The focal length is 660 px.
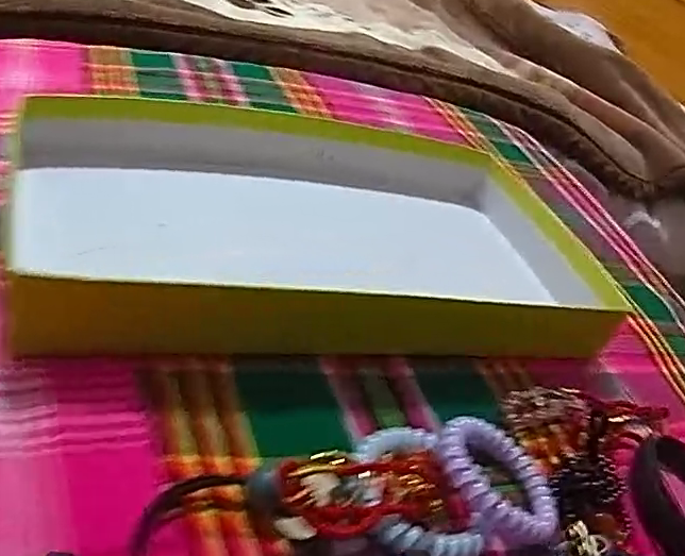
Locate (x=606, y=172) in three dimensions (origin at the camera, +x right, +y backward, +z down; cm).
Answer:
(36.1, -83.7, -15.3)

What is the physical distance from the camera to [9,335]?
7.81 inches

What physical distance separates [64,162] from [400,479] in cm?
21.8

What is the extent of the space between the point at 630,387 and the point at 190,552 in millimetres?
249

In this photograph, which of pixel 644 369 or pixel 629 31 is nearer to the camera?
pixel 644 369

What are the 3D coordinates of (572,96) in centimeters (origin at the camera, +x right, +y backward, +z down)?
(39.8, -104.7, -31.9)

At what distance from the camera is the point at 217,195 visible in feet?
1.032

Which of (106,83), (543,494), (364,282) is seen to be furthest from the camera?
(106,83)

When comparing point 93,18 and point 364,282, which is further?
point 93,18

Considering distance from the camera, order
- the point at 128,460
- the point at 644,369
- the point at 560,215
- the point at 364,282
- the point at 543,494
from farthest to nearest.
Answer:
1. the point at 560,215
2. the point at 644,369
3. the point at 364,282
4. the point at 543,494
5. the point at 128,460

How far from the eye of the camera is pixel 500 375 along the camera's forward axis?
0.916ft

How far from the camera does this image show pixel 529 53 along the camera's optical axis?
1.289m

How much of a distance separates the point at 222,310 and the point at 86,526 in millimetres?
84

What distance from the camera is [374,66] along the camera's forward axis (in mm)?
673

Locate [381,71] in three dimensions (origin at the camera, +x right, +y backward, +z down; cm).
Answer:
(4.6, -67.6, -22.1)

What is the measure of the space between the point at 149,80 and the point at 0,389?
0.957 feet

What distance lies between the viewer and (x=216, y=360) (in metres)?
0.225

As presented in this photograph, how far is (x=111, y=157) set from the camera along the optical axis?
1.011 ft

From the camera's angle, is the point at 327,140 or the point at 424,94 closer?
the point at 327,140

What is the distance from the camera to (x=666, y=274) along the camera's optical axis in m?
0.950

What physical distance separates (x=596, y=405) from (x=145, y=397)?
0.668 feet

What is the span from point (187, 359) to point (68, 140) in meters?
0.147

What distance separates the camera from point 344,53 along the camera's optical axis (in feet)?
2.176
